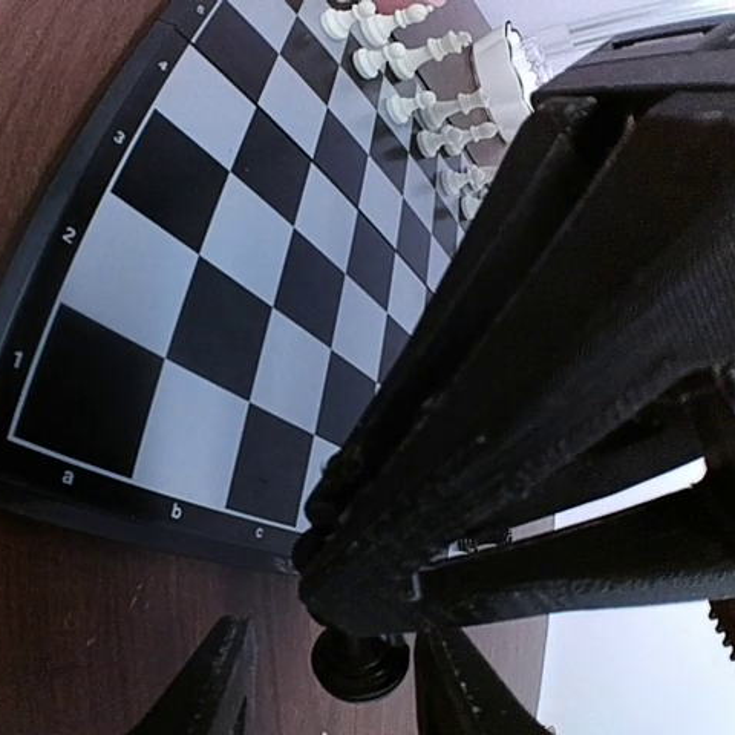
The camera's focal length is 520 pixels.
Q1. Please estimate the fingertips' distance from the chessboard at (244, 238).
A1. approximately 11.4 centimeters

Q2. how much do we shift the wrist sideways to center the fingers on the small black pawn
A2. 0.4 centimeters to the right

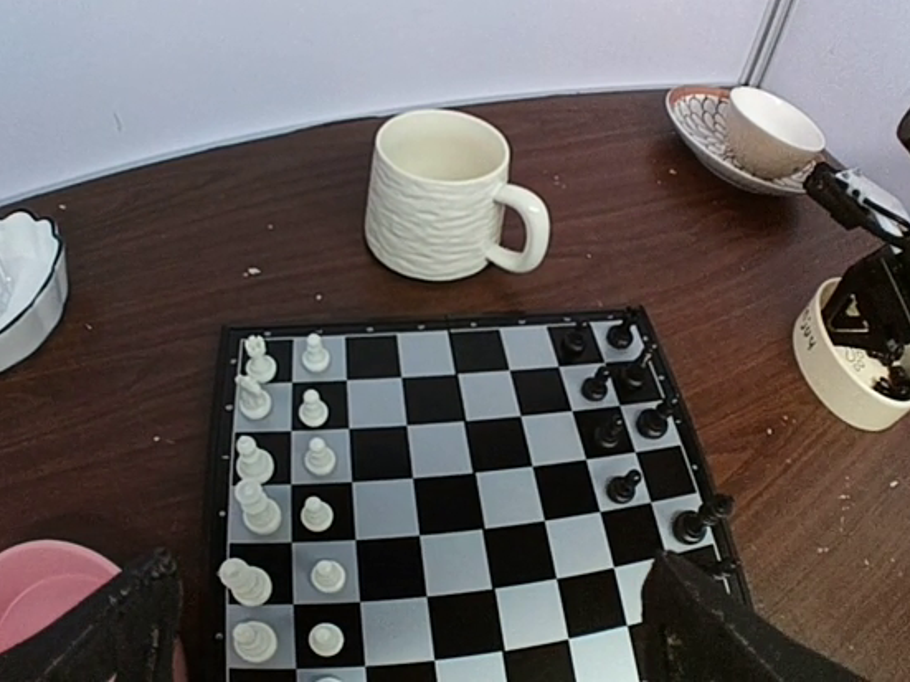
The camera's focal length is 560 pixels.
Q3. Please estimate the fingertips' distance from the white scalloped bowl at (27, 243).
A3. approximately 40.9 centimeters

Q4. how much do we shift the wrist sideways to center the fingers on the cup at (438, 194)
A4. 1.5 centimeters to the right

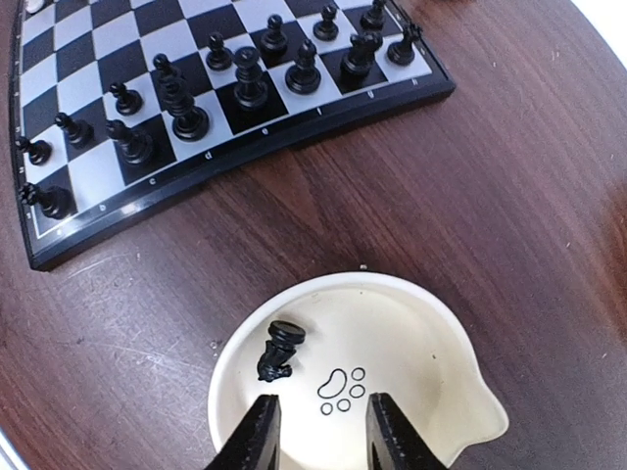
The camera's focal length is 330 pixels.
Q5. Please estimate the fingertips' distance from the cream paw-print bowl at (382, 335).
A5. approximately 7.8 centimeters

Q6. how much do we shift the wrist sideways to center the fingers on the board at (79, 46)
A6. 16.2 centimeters to the left

